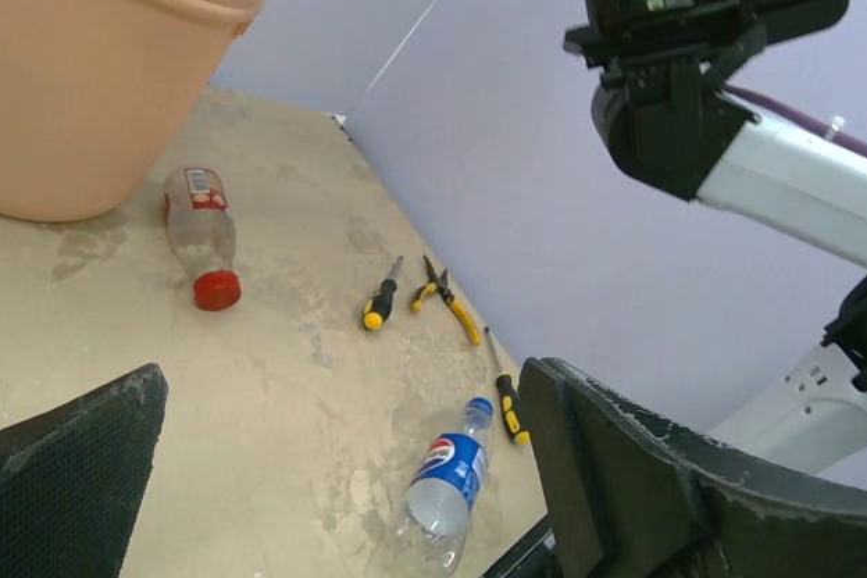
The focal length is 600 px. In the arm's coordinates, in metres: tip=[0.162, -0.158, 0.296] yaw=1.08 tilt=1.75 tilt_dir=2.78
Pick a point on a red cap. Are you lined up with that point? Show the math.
Red cap: pixel (218, 286)
Where the gripper would land if it went straight down: below the image
Error right in the image ≈ 0.015 m
Error up in the image ≈ 0.318 m
Image right, in the arm's axes = (cos(yaw), sin(yaw)) = (cos(1.08), sin(1.08)) = (0.471, 0.882)
Image up, in the arm's axes = (-sin(yaw), cos(yaw)) = (-0.882, 0.471)
Move = error right * image right + error up * image up = 0.015 * (0.471, 0.882) + 0.318 * (-0.882, 0.471) = (-0.273, 0.163) m
Goal = tip + move = (0.162, -0.158) + (-0.273, 0.163) = (-0.111, 0.005) m
Length of the move = sqrt((-0.273)^2 + 0.163^2) = 0.318 m
Lined up (within 0.02 m)? 0.318 >= 0.02, so no
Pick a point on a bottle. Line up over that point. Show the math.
Bottle: pixel (202, 232)
Where the gripper would land if it went straight down: below the image
Error right in the image ≈ -0.018 m
Error up in the image ≈ 0.367 m
Image right, in the arm's axes = (cos(yaw), sin(yaw)) = (cos(1.08), sin(1.08)) = (0.471, 0.882)
Image up, in the arm's axes = (-sin(yaw), cos(yaw)) = (-0.882, 0.471)
Move = error right * image right + error up * image up = -0.018 * (0.471, 0.882) + 0.367 * (-0.882, 0.471) = (-0.332, 0.157) m
Goal = tip + move = (0.162, -0.158) + (-0.332, 0.157) = (-0.170, -0.001) m
Length of the move = sqrt((-0.332)^2 + 0.157^2) = 0.367 m
Already lined up (within 0.02 m)? 0.367 >= 0.02, so no
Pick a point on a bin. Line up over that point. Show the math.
Bin: pixel (79, 27)
Where the gripper would land if it went straight down: below the image
Error right in the image ≈ -0.154 m
Error up in the image ≈ 0.283 m
Image right, in the arm's axes = (cos(yaw), sin(yaw)) = (cos(1.08), sin(1.08)) = (0.471, 0.882)
Image up, in the arm's axes = (-sin(yaw), cos(yaw)) = (-0.882, 0.471)
Move = error right * image right + error up * image up = -0.154 * (0.471, 0.882) + 0.283 * (-0.882, 0.471) = (-0.322, -0.003) m
Goal = tip + move = (0.162, -0.158) + (-0.322, -0.003) = (-0.160, -0.161) m
Length of the move = sqrt((-0.322)^2 + (-0.003)^2) = 0.322 m
Already lined up (within 0.02 m)? 0.322 >= 0.02, so no
